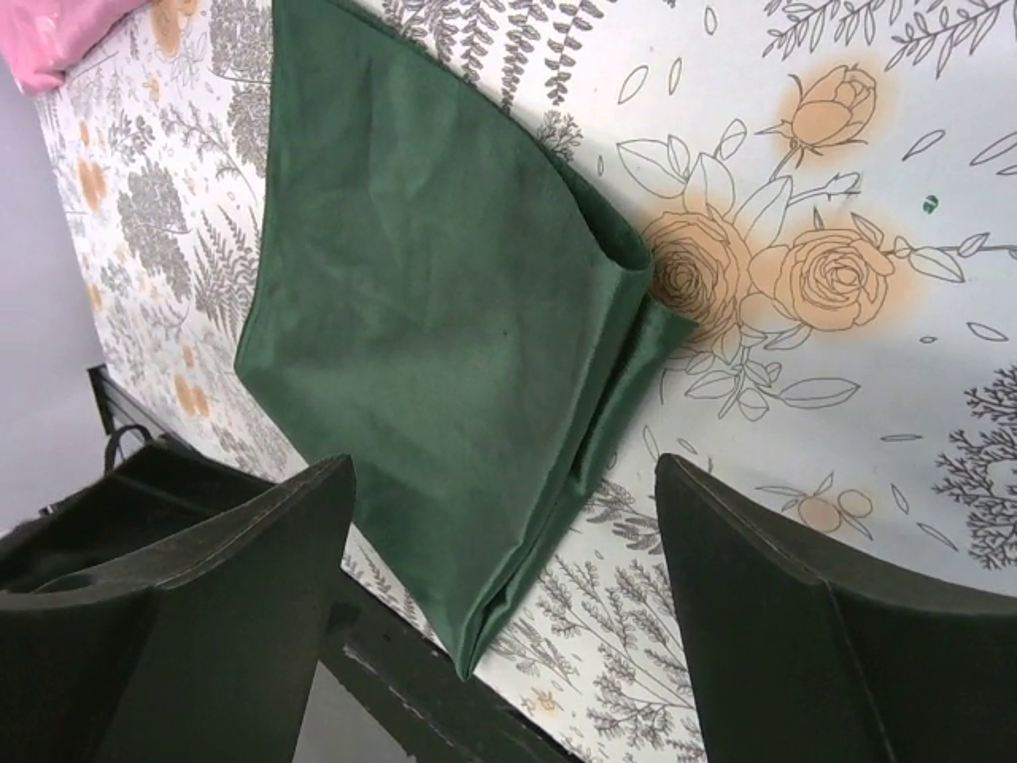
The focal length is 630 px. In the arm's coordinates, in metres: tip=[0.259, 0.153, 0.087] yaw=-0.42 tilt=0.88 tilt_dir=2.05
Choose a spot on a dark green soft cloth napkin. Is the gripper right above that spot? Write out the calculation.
Dark green soft cloth napkin: pixel (453, 329)
Spot straight below the gripper: (637, 402)
Offset right in the picture ≈ -0.097 m
Offset up in the picture ≈ 0.001 m
Picture right, in the arm's axes = (cos(yaw), sin(yaw)) = (cos(-0.42), sin(-0.42)) = (0.913, -0.408)
Picture up, in the arm's axes = (-sin(yaw), cos(yaw)) = (0.408, 0.913)
Move = offset right · picture right + offset up · picture up = -0.097 · (0.913, -0.408) + 0.001 · (0.408, 0.913) = (-0.088, 0.040) m
Goal = tip + move = (0.259, 0.153) + (-0.088, 0.040) = (0.171, 0.193) m
Length of the move = √((-0.088)² + 0.040²) = 0.097 m
Lined up (within 0.02 m)? 0.097 ≥ 0.02, so no
